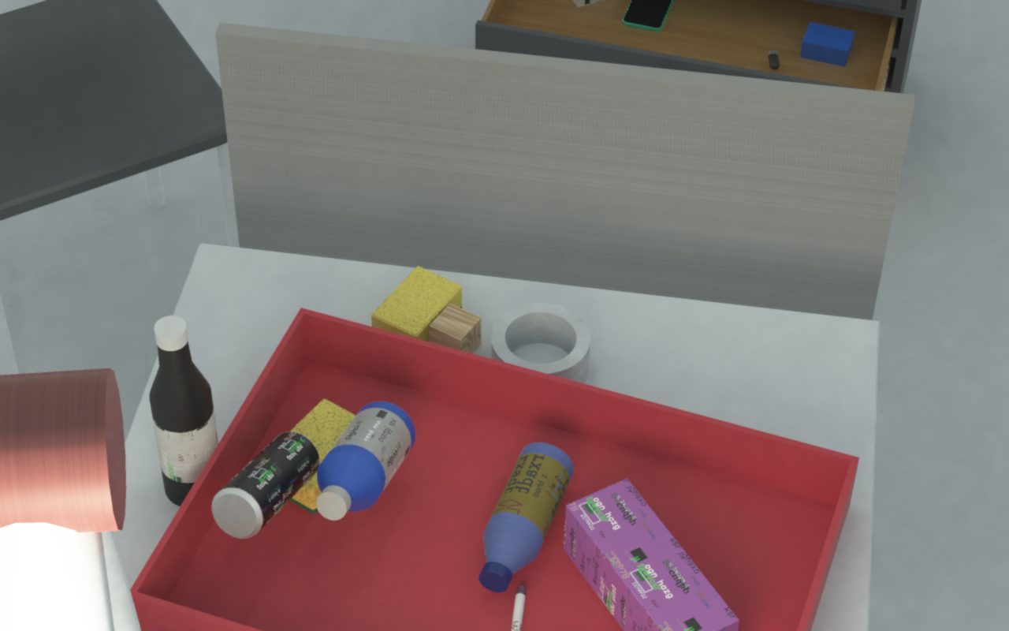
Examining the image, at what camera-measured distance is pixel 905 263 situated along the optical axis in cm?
343.1

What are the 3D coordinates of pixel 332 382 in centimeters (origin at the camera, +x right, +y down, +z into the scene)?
(-18.3, 7.2, 219.0)

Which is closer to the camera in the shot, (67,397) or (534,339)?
(67,397)

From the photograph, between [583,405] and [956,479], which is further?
[956,479]

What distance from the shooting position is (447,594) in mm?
1996

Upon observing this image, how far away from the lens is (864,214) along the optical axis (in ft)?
7.840

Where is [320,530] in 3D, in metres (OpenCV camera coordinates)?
(-0.183, 0.214, 2.050)

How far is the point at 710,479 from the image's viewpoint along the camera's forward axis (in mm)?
2102

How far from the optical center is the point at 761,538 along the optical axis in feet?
6.722

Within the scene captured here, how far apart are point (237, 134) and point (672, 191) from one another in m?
0.521

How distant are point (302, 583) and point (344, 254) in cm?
65.6

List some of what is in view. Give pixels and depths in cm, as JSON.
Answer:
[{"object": "can", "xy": [266, 485], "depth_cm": 193.7}]

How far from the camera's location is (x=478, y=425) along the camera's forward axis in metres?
2.150

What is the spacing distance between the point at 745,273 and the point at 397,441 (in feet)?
2.092

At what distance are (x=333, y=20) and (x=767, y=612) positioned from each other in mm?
2152

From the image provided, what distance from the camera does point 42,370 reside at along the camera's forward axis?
3.242m

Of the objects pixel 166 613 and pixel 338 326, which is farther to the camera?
pixel 338 326

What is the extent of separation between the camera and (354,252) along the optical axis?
256.1 centimetres
